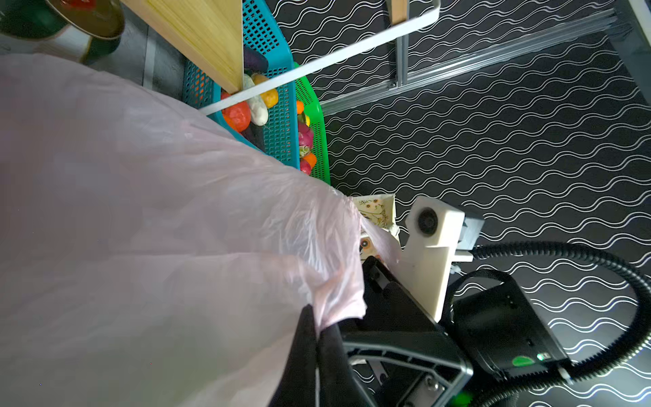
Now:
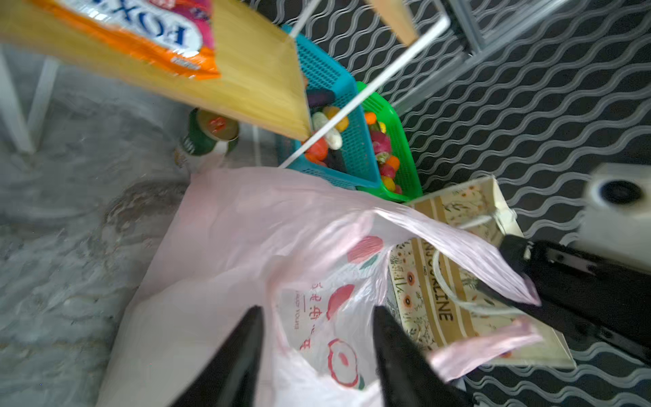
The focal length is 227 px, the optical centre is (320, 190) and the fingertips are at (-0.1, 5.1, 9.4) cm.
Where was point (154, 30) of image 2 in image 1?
out of view
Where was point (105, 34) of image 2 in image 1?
out of view
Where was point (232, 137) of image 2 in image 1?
[106, 34]
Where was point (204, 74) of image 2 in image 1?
out of view
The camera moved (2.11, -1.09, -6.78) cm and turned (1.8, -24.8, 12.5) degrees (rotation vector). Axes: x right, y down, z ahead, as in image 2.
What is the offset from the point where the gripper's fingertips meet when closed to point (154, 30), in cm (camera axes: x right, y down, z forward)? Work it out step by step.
Same point in image 1: out of view, so can't triangulate
Depth by eye ≈ 20.2 cm
Right of the camera ≈ -14.7 cm
Down from the camera ≈ -13.3 cm
Offset = (right, down, depth) - fingertips = (-14.7, -13.3, 20.2) - (-0.1, 5.1, 9.4) = (-14.6, -18.4, 10.8) cm
Is that point where the fingertips would close? no
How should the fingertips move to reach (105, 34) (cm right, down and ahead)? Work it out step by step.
Same point in image 1: out of view, so can't triangulate
Depth by eye ≈ 17.9 cm
Right of the camera ≈ -17.0 cm
Down from the camera ≈ -11.5 cm
Offset = (right, down, depth) - fingertips = (-17.0, -11.5, 17.9) - (-0.1, 5.1, 9.4) = (-16.9, -16.6, 8.5) cm
Is that point where the fingertips would close? no
